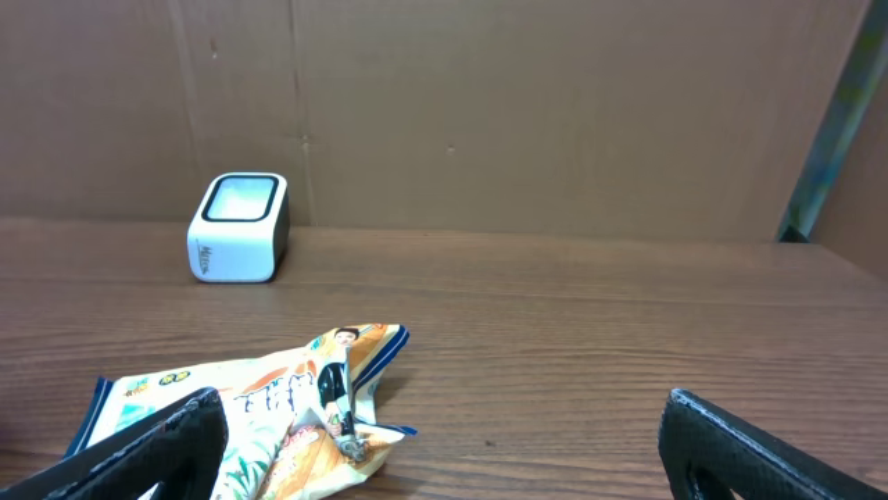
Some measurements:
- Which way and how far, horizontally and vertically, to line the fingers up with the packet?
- Left: 7.7 cm, then down: 14.4 cm
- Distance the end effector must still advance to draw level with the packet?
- 12.0 cm
